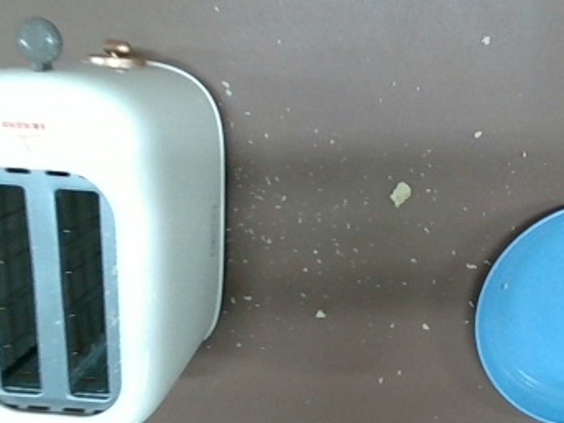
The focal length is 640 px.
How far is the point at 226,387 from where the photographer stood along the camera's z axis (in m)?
0.567

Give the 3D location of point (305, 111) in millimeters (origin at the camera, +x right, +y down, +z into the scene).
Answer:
(19, -77, 498)

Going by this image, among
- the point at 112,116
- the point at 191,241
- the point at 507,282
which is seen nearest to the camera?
the point at 112,116

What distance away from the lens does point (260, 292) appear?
1.770 ft

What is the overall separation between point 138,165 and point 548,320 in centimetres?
35.1

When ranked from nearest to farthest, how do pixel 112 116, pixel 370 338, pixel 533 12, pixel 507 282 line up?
pixel 112 116
pixel 533 12
pixel 507 282
pixel 370 338

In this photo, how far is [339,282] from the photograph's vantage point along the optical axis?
0.528 m

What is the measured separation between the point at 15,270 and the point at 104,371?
0.269 feet

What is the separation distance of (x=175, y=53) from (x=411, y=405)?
0.352 metres

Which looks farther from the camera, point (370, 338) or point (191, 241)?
point (370, 338)

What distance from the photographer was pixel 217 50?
1.628 feet

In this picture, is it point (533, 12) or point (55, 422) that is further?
point (533, 12)

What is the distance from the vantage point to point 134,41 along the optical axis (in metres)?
0.503

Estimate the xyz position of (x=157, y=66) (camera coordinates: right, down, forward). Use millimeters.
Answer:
(-87, -102, 472)

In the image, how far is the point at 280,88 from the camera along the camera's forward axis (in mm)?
496

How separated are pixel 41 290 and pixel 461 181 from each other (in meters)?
0.307

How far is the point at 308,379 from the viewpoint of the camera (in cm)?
55.3

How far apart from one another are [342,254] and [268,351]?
0.360 feet

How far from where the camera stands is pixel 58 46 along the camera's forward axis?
1.215ft

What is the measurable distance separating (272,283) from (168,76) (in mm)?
187

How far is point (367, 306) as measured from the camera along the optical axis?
20.83 inches

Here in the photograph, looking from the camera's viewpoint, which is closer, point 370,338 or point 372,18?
point 372,18

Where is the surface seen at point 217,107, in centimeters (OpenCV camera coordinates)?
(-4.8, -7.9, 50.6)
